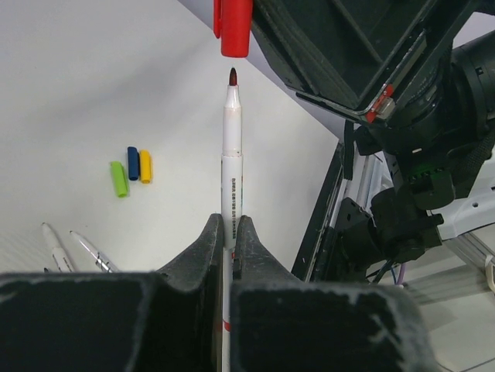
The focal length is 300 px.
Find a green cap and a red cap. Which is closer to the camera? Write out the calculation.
Green cap: pixel (119, 177), depth ≈ 33.6 cm
Red cap: pixel (233, 15), depth ≈ 10.8 cm
Depths: 10.8 < 33.6
Closer: red cap
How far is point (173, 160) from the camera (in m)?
0.396
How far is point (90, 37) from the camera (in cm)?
42.8
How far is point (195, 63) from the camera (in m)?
0.518
